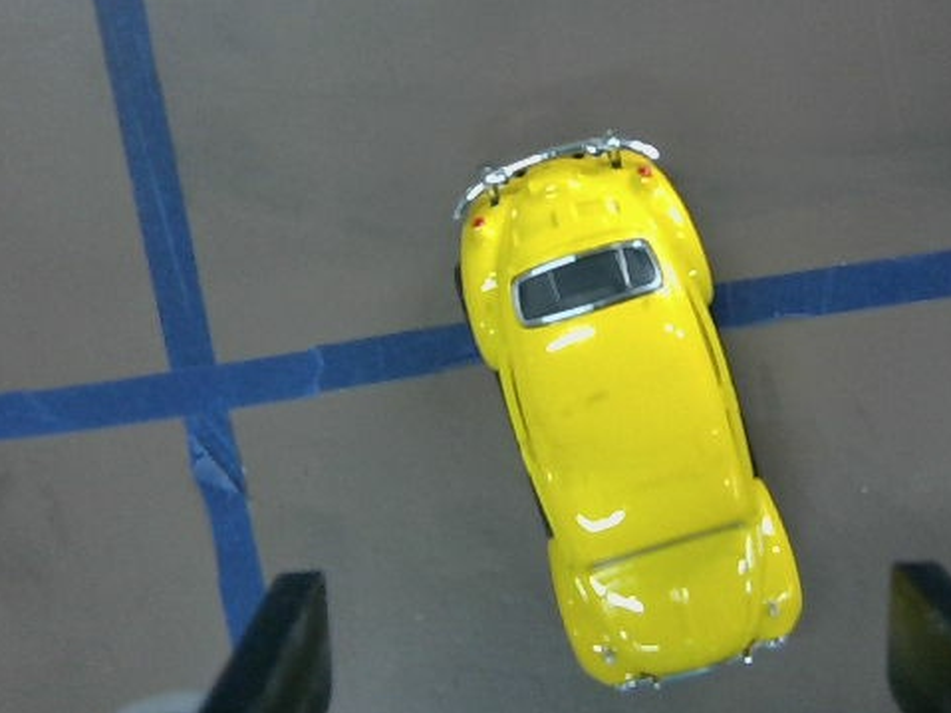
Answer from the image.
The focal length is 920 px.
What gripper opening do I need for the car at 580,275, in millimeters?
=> 41 mm
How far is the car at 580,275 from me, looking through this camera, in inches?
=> 6 in
